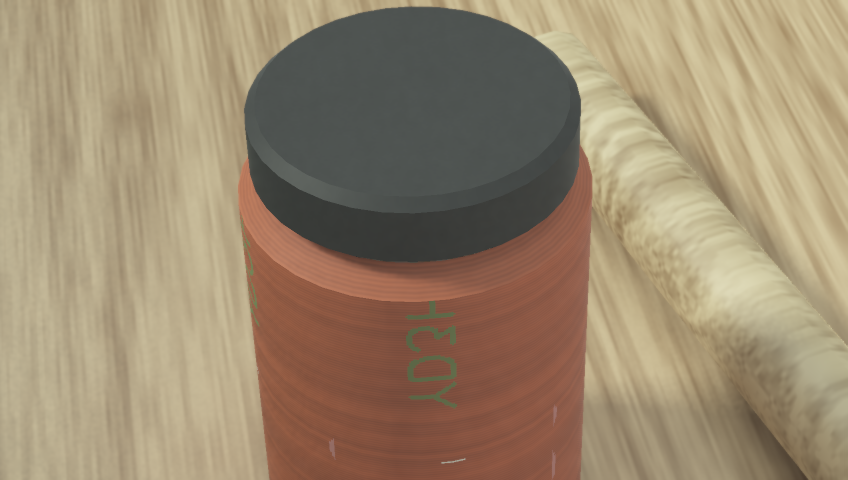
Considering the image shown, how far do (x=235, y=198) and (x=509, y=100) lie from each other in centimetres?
16.8

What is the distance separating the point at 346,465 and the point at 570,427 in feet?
0.152

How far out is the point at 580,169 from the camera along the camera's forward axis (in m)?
0.365

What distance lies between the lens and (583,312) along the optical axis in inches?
14.77

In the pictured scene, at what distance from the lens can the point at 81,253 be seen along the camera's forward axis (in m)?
0.491

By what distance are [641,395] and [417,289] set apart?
0.399 feet

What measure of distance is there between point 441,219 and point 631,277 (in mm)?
154

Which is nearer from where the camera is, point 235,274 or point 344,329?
point 344,329

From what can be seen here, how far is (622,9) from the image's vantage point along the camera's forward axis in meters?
0.567

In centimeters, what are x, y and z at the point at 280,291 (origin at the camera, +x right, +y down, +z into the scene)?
(-2.6, 0.9, 35.5)

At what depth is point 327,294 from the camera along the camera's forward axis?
346 millimetres

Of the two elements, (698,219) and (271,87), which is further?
(698,219)

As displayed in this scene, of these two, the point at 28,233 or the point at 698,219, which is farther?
the point at 28,233

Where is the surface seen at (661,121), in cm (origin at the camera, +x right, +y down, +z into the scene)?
(6.4, -3.2, 52.6)

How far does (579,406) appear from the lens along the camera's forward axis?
0.392 meters

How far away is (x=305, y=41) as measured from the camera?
0.367m

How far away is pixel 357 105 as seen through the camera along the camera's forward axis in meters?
0.352
